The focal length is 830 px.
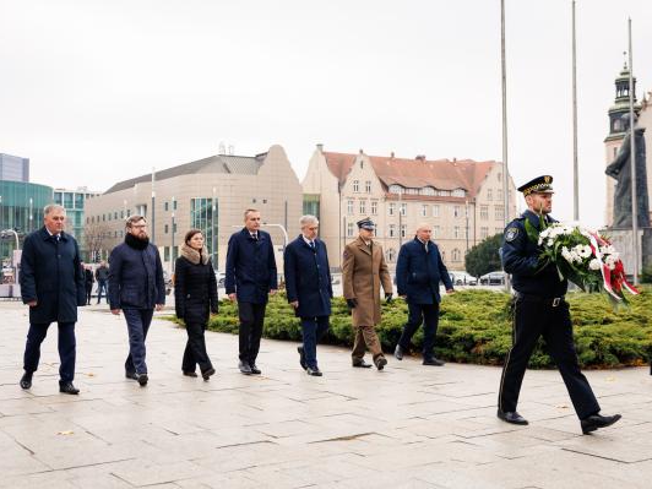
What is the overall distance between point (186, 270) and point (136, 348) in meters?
1.15

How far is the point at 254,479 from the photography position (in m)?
5.04

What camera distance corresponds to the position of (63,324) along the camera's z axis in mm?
8640

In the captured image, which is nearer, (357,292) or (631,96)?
(357,292)

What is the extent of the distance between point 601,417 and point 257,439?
2.62 m

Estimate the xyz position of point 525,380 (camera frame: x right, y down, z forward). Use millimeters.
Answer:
(2307, 1576, 9601)

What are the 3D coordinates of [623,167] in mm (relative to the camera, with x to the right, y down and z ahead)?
(10691, -2777, 29829)

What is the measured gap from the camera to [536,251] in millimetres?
6677

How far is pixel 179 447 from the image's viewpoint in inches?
234

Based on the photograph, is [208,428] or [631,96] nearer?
[208,428]

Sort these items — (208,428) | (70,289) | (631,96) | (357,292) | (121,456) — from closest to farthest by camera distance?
(121,456) → (208,428) → (70,289) → (357,292) → (631,96)

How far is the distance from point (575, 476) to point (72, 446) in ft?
11.4

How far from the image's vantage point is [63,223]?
8.73 metres

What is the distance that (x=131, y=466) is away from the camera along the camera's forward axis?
5387 millimetres

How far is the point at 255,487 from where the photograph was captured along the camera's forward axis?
486 centimetres

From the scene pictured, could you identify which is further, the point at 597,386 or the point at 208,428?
the point at 597,386

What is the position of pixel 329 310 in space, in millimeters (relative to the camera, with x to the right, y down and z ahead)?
(38, 832, 10406)

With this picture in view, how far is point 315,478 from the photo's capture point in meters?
5.06

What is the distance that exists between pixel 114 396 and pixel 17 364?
356cm

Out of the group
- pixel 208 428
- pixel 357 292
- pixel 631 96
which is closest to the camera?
pixel 208 428

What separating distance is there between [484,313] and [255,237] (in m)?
5.27

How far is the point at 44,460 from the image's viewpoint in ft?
18.2

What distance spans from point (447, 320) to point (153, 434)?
23.6 feet
